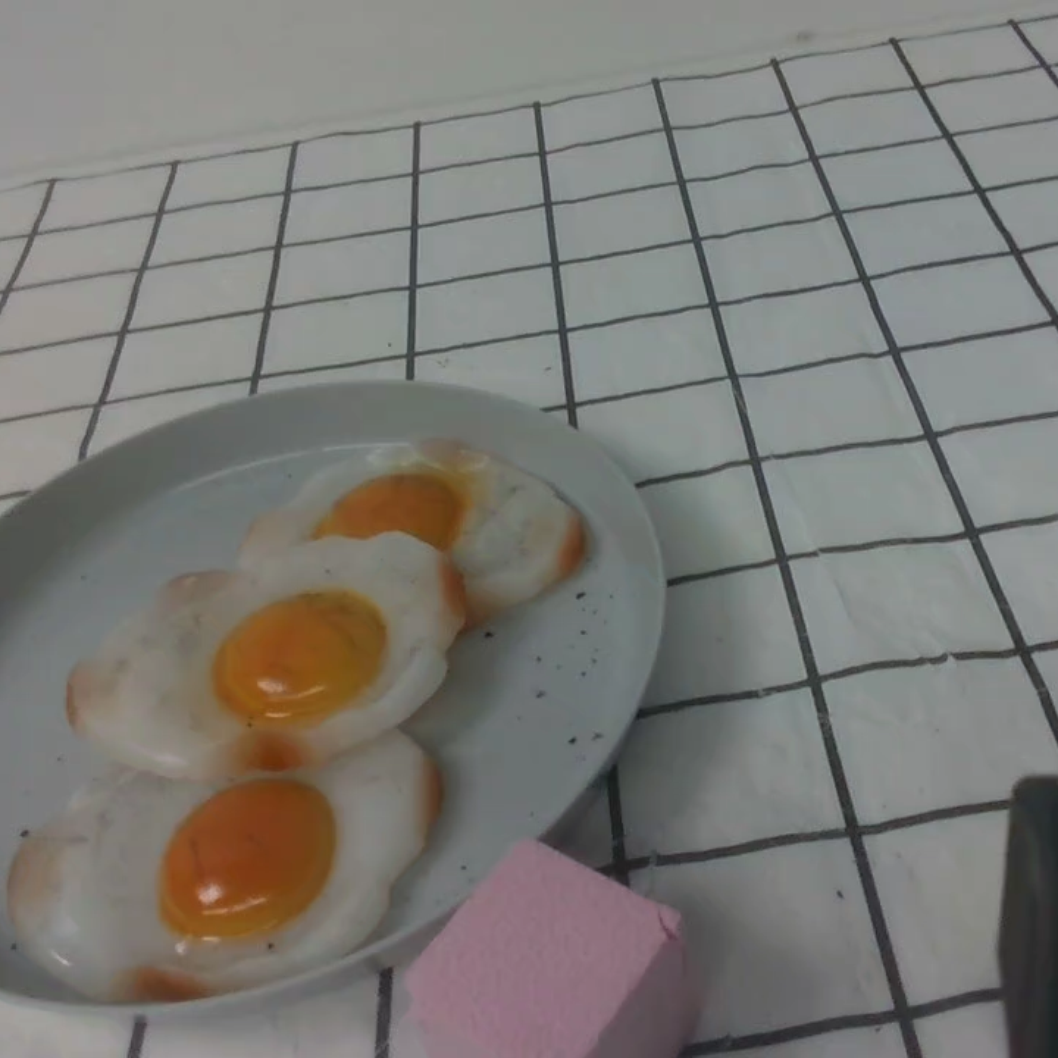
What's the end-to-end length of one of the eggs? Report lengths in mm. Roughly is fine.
About 88mm
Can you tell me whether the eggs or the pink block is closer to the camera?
The pink block
